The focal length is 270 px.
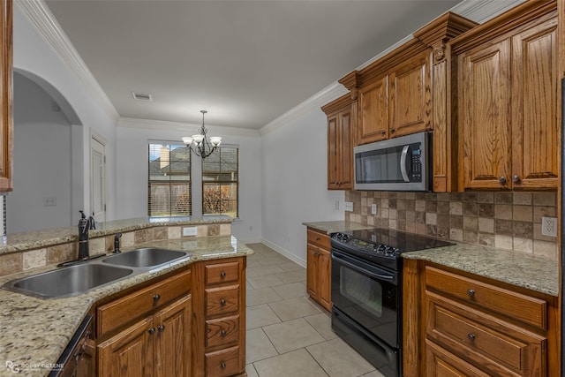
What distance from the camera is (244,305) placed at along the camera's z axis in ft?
6.49

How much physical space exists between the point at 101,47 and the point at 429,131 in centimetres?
313

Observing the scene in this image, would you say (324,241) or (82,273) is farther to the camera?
(324,241)

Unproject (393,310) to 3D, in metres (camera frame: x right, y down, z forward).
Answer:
(0.80, 0.88, 1.96)

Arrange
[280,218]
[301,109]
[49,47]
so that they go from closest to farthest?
[49,47] < [301,109] < [280,218]

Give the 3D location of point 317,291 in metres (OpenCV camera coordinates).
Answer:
(0.40, 1.19, 3.12)

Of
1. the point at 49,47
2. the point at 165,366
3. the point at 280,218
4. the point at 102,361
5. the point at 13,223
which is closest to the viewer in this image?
the point at 102,361

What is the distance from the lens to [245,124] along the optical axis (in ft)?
20.0

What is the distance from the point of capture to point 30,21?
2104 mm

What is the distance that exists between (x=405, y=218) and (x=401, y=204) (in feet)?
0.49

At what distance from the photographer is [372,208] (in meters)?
3.13

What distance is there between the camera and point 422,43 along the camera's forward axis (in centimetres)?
206

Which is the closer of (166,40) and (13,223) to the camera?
(166,40)

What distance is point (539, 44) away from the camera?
151 centimetres

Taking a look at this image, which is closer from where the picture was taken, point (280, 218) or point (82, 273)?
point (82, 273)

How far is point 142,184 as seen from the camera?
5.64m

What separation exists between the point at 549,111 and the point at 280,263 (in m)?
4.07

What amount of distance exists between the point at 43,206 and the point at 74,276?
230 centimetres

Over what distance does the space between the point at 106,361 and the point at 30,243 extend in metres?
0.81

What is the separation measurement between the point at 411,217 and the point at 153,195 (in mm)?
5077

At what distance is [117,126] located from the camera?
5406 millimetres

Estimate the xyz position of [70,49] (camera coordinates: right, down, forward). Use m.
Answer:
(-2.10, -1.37, 2.69)

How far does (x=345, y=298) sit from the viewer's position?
96.9 inches
